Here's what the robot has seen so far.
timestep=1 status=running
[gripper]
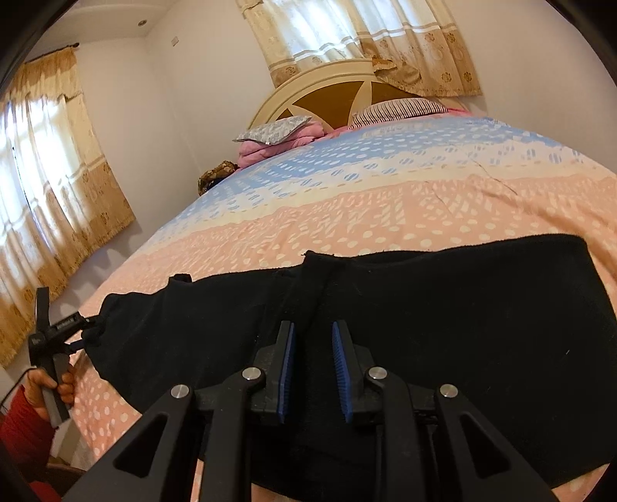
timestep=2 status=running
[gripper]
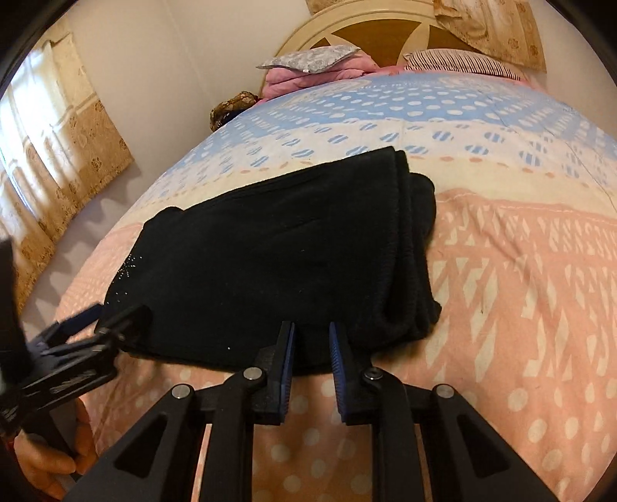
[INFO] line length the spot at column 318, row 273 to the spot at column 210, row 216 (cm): 11.4
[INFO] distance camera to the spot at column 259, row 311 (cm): 12.7
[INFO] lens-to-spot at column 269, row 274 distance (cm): 13.6
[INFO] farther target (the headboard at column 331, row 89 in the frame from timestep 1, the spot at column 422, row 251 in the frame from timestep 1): headboard at column 331, row 89 in the frame from timestep 1
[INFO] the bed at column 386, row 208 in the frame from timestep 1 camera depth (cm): 25.1
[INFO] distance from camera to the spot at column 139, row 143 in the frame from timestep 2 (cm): 109.6
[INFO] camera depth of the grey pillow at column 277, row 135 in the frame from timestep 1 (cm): 122.1
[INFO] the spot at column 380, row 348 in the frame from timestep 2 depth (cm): 10.5
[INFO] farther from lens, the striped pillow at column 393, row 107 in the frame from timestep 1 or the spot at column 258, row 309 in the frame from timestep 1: striped pillow at column 393, row 107 in the frame from timestep 1
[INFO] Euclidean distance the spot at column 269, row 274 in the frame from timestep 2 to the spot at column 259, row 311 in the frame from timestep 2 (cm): 2.2
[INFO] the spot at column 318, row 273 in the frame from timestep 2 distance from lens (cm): 12.5
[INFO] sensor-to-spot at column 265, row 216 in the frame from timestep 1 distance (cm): 41.2
